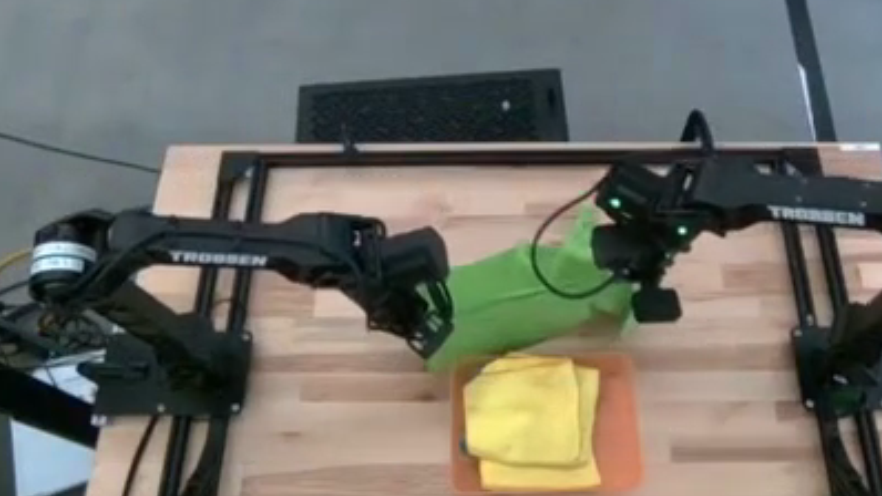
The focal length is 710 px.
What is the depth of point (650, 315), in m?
0.88
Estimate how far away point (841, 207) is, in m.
0.69
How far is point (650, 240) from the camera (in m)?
0.86
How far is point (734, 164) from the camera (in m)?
0.76
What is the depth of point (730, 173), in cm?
75.7
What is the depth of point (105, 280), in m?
0.67
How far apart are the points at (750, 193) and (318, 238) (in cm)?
45.4
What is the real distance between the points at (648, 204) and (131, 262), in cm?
54.0
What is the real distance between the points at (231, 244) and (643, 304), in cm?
48.3
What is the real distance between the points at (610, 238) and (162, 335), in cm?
55.2
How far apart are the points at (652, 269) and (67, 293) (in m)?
0.65
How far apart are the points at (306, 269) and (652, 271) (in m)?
0.43
